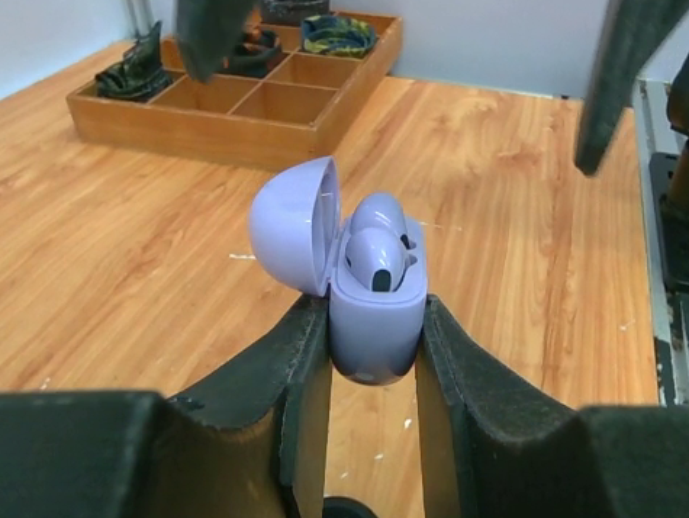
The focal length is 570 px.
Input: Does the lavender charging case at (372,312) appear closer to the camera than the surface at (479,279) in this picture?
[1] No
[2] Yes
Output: [2]
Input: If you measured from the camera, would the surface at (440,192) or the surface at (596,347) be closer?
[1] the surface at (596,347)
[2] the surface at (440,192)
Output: [1]
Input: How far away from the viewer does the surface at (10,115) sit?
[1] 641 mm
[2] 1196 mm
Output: [1]
